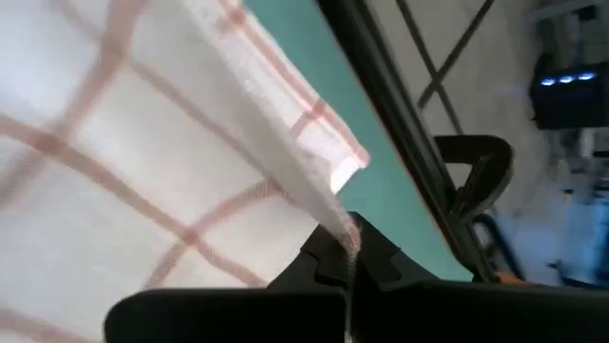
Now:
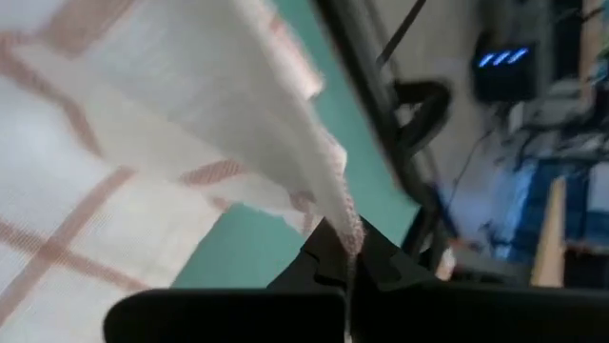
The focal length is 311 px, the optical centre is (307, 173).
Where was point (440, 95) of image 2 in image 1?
[499, 153]
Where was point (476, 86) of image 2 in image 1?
[537, 112]
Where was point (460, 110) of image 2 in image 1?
[518, 137]
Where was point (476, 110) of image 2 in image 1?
[539, 137]
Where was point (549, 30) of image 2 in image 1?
out of view
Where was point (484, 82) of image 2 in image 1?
[547, 108]
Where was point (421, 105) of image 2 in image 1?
[475, 167]
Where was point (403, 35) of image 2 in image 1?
[453, 64]
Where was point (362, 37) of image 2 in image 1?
[408, 107]
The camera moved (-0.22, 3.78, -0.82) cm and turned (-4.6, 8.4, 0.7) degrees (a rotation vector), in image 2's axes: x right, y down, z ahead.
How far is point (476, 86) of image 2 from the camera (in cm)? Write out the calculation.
Match in image 1: (537, 112)
Lens distortion: small
With the camera's turn undone = (537, 112) rotated by (4.6, -8.4, -0.7) degrees = (475, 90)
Disparity in y = 90 - 86 = 4 px, too small to triangulate
Depth ≈ 324.9 cm
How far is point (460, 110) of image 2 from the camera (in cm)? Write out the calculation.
Match in image 1: (518, 137)
Lens distortion: small
With the camera's turn undone = (518, 137) rotated by (4.6, -8.4, -0.7) degrees = (459, 113)
Disparity in y = 113 - 110 = 3 px, too small to triangulate
Depth ≈ 301.4 cm
